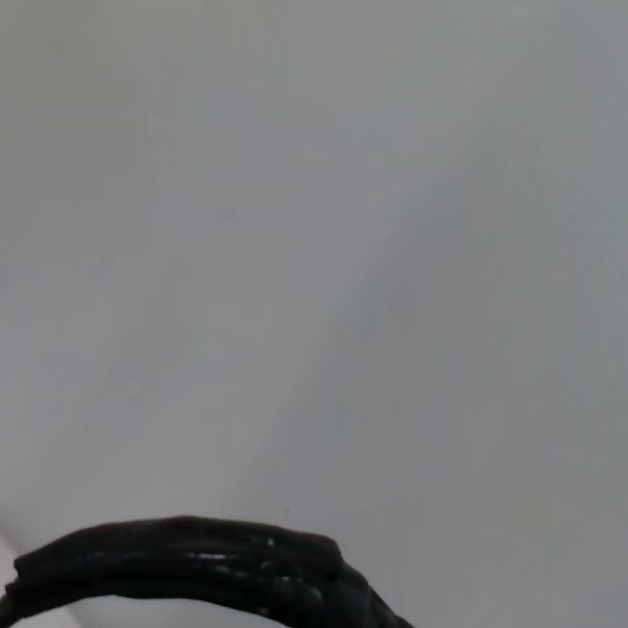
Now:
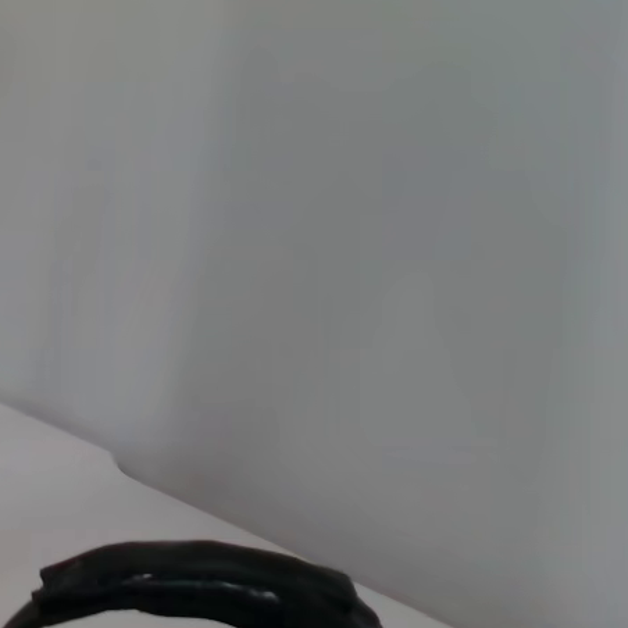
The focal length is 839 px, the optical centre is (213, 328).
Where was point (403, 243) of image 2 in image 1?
[516, 576]
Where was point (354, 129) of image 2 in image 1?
[498, 426]
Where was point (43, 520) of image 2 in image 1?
out of view
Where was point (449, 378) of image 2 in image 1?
out of view
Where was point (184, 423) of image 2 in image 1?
out of view
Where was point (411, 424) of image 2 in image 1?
out of view
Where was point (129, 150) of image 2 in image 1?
[223, 320]
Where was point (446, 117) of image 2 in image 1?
[615, 469]
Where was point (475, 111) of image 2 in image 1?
out of view
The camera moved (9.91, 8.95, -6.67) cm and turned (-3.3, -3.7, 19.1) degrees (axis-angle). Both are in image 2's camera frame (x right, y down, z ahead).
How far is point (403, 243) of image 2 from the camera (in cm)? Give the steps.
In image 1: (516, 576)
Lens distortion: small
Without the rotation = (516, 576) rotated by (3.3, 3.7, -19.1) degrees = (632, 408)
Parallax in x = 632 − 403 = 229 px
Pixels from centre = 632 − 213 = 419 px
Depth = (focal length × move right − pixels from centre × move ahead) / parallax = (839 × 9.91 − 419 × (-6.67)) / 229 = (8314.49 − (-2794.73)) / 229 = 11109.22 / 229 = 48.5 cm
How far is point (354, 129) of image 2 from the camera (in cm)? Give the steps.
In image 1: (498, 426)
Lens distortion: small
Without the rotation = (498, 426) rotated by (3.3, 3.7, -19.1) degrees = (567, 270)
Parallax in x = 567 − 354 = 213 px
Pixels from centre = 567 − 213 = 354 px
Depth = (focal length × move right − pixels from centre × move ahead) / parallax = (839 × 9.91 − 354 × (-6.67)) / 213 = (8314.49 − (-2361.18)) / 213 = 10675.67 / 213 = 50.1 cm
